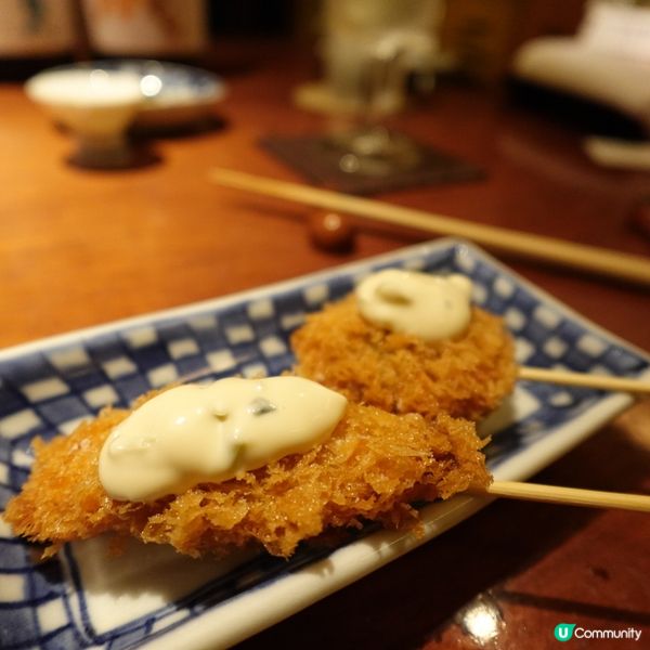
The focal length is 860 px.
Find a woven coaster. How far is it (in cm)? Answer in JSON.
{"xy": [336, 179], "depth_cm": 37.9}
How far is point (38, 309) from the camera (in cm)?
27.3
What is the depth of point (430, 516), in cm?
19.8
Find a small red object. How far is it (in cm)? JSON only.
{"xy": [332, 232], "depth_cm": 31.9}
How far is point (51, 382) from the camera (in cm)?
22.7
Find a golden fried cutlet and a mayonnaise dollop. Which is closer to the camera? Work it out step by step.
Golden fried cutlet: at (406, 364), depth: about 22.7 cm
Mayonnaise dollop: at (215, 434), depth: about 19.4 cm
Comparison: 19.4 < 22.7
Closer: mayonnaise dollop
